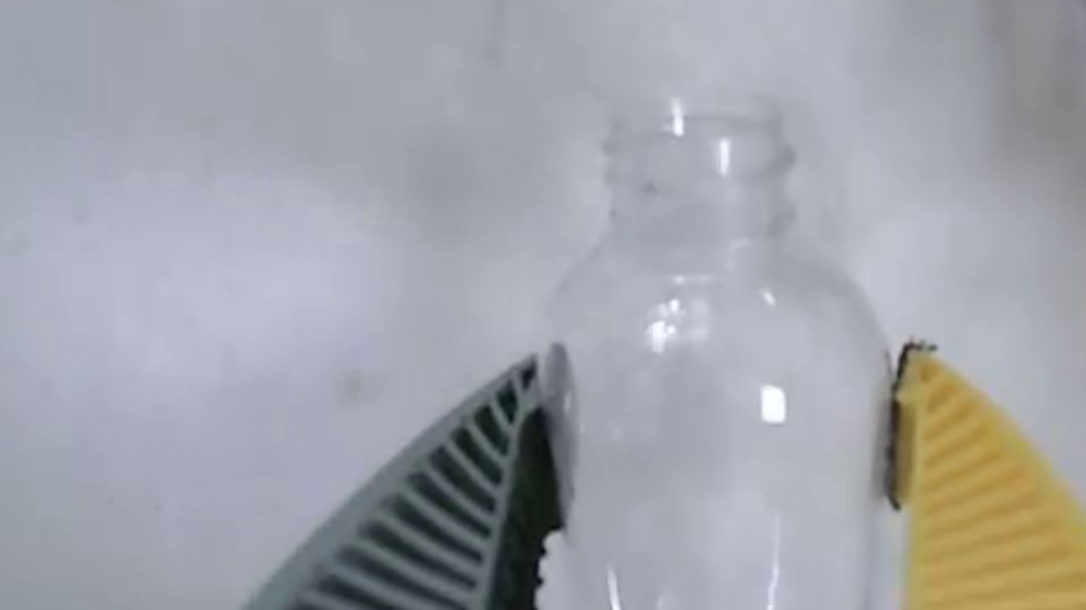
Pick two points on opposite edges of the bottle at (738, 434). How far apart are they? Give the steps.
Real span ≈ 3.8 cm
Endpoints: (570, 434), (880, 434)
Span in the image = 880 - 570 = 310 px
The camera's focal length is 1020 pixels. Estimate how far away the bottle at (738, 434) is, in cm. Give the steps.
Distance from the camera = focal length × real span / span in the image = 1020 × 3.8 / 310 = 12.5 cm
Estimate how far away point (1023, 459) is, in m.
0.109
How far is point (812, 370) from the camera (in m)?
0.123
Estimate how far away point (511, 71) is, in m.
0.149
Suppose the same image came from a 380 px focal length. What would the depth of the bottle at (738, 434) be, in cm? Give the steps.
Distance from the camera = focal length × real span / span in the image = 380 × 3.8 / 310 = 4.7 cm
